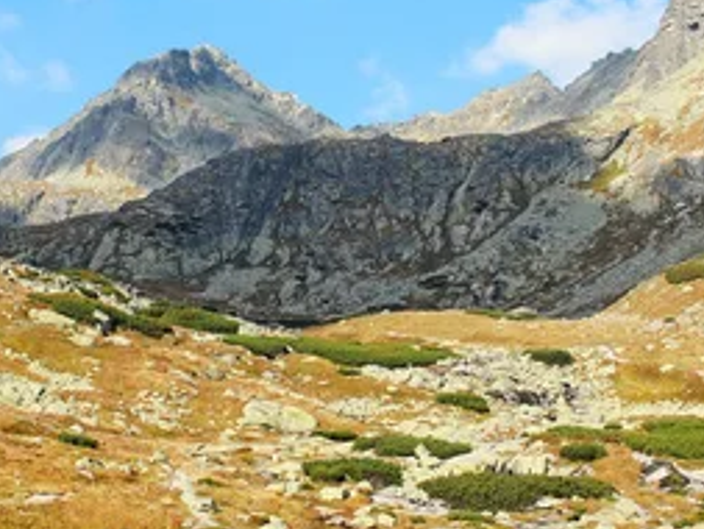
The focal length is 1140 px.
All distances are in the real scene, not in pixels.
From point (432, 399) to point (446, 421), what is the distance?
211 inches

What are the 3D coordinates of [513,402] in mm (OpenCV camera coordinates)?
(9837, 8564, 72681)

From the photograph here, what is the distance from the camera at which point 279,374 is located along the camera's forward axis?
76.7 m

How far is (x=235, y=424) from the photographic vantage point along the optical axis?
205 feet

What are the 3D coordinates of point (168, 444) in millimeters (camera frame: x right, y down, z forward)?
(-9142, 8935, 55856)

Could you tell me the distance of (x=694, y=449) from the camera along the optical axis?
187 ft

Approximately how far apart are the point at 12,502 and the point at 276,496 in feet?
37.5

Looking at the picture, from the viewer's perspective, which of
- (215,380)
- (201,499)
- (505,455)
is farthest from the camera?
(215,380)

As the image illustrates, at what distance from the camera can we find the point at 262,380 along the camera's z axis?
74.4m

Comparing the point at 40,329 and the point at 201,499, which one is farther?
the point at 40,329

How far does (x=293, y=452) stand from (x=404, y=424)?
10.9 meters

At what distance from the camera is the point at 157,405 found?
63.1 m

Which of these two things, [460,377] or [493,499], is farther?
[460,377]

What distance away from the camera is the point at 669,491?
51.3 meters

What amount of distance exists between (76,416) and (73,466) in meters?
12.4

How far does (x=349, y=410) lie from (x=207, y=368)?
32.1 feet

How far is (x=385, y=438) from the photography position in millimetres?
57714

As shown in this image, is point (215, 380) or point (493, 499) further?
point (215, 380)

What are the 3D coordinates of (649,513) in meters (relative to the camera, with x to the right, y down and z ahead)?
(11.92, 10.12, 48.29)

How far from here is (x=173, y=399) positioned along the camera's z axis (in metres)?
64.5

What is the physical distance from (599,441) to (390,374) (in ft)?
75.4

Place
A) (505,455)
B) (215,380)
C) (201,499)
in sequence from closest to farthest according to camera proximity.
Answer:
(201,499) < (505,455) < (215,380)

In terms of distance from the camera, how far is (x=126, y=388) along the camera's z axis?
65.1 meters
